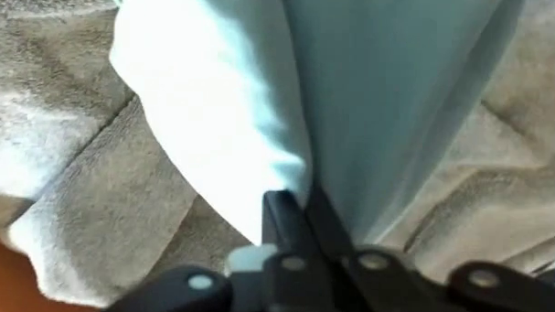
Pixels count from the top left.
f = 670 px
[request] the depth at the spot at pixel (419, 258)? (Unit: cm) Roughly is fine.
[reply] Roughly 65 cm
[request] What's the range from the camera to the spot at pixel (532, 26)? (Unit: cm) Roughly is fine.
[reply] Roughly 57 cm
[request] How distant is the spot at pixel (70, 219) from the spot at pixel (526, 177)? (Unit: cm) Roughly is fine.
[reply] Roughly 40 cm
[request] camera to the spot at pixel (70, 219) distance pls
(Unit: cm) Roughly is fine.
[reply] Roughly 52 cm
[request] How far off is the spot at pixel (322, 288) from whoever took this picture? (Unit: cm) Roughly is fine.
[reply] Roughly 12 cm
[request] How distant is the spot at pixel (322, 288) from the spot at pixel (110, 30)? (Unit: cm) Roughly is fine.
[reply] Roughly 38 cm
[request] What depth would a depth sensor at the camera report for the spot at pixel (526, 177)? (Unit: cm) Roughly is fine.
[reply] Roughly 63 cm
